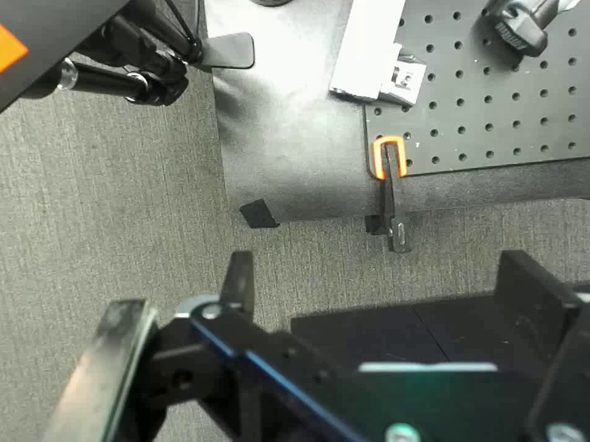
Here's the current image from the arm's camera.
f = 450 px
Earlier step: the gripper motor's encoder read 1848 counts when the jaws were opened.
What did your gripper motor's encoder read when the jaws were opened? 1848 counts
For my depth test, please say which of the point at (407, 317) and the black perforated table at pixel (298, 154) is the farther object. point at (407, 317)
Camera-to-point at (42, 391) range? In mm, please. 1378
For this image, determine the depth of the spot at pixel (359, 341). In mm, please. 1093
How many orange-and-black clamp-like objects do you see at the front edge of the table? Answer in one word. One
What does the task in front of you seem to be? Possibly handling the orange-and-black clamp
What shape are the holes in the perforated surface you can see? Round
